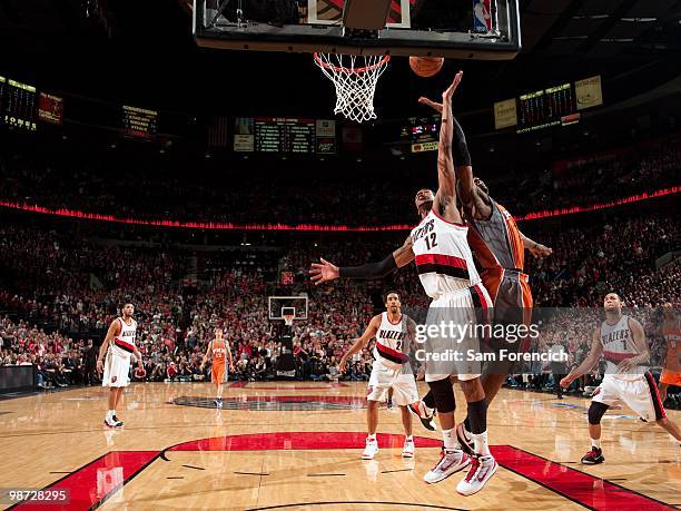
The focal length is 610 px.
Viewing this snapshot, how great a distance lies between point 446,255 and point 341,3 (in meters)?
2.32

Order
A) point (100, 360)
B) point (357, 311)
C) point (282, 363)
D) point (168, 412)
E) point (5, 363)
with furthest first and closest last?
point (357, 311) > point (282, 363) > point (5, 363) > point (168, 412) > point (100, 360)

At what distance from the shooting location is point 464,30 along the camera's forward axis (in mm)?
5227

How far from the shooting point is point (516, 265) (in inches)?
178

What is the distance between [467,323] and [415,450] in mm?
3926

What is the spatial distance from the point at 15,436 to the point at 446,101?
779 centimetres

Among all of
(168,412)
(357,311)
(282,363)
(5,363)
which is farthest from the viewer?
(357,311)

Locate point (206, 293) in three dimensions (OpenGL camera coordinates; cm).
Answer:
(-603, -170, -2742)

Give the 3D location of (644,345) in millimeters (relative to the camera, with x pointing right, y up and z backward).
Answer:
(3429, -1015, -6871)

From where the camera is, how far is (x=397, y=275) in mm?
29156

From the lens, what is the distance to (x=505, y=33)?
207 inches

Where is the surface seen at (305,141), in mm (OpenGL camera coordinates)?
(-1591, 5153, -27688)

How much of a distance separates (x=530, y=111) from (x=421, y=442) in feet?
67.2

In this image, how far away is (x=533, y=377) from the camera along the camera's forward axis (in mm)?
18188

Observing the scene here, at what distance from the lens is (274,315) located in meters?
25.4

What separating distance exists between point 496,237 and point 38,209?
25263 millimetres

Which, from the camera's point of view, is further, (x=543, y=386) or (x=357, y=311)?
(x=357, y=311)

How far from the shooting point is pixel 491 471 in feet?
13.4

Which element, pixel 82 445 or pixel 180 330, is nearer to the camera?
pixel 82 445

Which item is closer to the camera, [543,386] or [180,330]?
[543,386]

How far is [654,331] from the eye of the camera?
1455 centimetres

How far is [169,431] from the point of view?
920 cm

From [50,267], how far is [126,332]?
16.7 m
